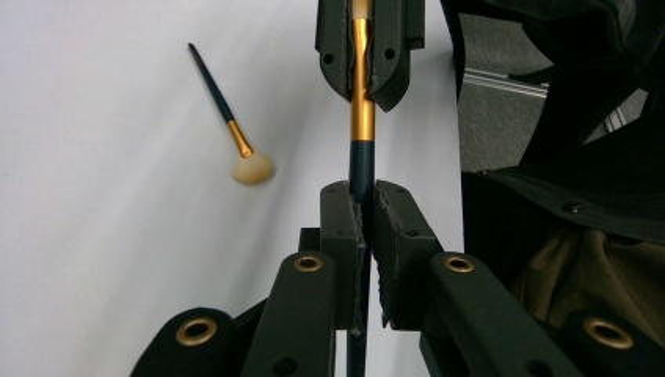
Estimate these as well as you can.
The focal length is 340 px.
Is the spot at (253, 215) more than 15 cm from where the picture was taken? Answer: yes
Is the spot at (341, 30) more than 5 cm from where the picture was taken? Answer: yes
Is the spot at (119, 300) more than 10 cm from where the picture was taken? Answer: yes
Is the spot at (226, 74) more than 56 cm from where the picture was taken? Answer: no
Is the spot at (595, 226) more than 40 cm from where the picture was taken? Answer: no
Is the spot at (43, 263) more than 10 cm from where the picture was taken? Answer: yes
